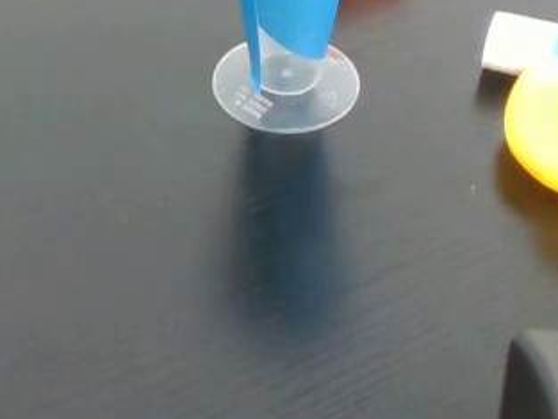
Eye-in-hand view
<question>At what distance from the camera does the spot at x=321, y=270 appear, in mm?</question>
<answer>Depth: 329 millimetres.</answer>
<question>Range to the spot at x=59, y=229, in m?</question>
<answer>Somewhere near 0.339 metres.</answer>
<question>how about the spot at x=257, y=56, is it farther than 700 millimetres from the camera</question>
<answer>no</answer>
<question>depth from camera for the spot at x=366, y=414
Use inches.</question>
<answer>It's about 11.6 inches away.</answer>
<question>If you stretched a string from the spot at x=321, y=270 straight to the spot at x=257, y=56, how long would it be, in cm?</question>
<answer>~8.4 centimetres</answer>
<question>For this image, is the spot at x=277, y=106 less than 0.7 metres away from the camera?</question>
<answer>yes</answer>
